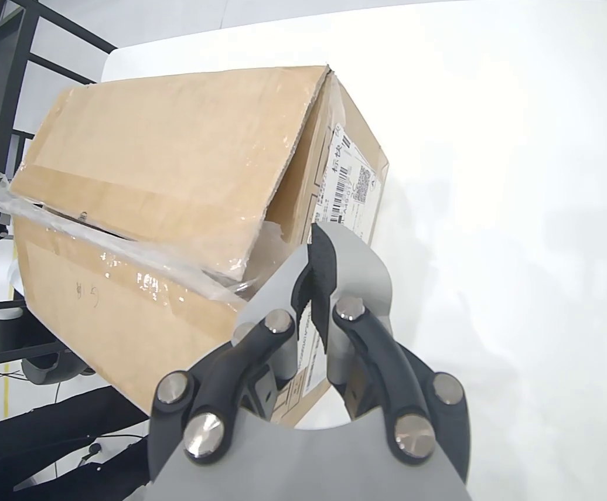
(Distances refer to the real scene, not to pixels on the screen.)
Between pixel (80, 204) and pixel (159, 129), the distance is 81 millimetres.
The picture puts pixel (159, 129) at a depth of 185 millimetres.
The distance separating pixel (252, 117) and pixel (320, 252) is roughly 92 millimetres.
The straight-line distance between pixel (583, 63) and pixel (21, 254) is 554 millimetres.
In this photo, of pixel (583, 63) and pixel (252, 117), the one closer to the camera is pixel (252, 117).
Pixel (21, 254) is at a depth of 284 millimetres.
